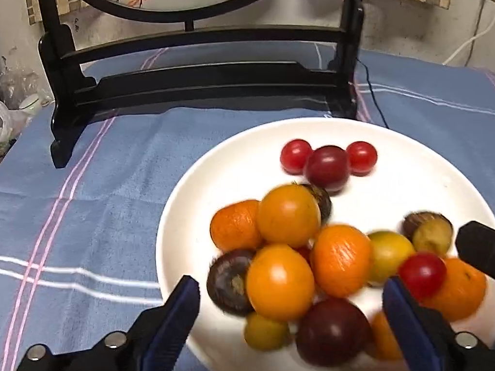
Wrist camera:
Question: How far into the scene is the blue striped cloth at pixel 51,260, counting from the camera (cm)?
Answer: About 18.8 cm from the camera.

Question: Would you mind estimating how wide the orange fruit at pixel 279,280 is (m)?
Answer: I'd estimate 0.034 m.

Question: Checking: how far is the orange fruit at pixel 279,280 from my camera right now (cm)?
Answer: About 13.7 cm from the camera.

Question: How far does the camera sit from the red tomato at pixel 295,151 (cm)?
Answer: 25.4 cm, roughly.

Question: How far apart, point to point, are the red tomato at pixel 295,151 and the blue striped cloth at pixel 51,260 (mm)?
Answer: That's roughly 236 mm.

